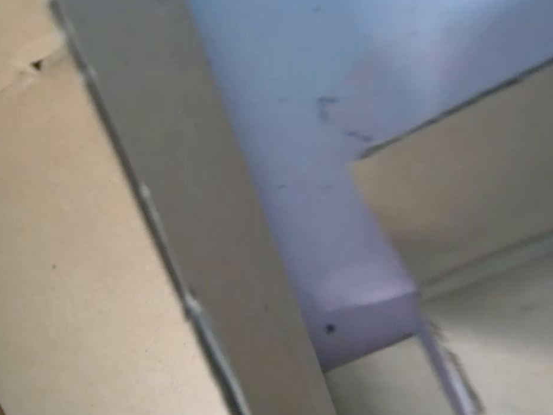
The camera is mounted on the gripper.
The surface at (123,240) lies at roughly 13.7 cm from the camera.
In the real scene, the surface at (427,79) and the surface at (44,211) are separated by 13.1 cm, point to point.
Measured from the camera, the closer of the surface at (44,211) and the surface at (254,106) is the surface at (254,106).
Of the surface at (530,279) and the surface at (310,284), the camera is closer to the surface at (530,279).
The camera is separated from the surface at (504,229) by 10.5 cm.
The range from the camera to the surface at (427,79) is 10.5 cm.
